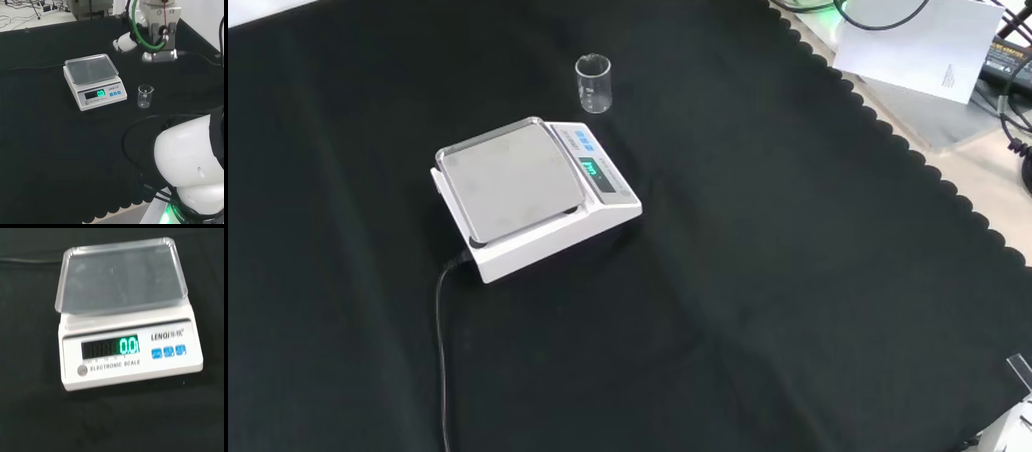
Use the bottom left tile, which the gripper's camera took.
How much is the width of the scale at <125, 314>? I need it in mm.

185

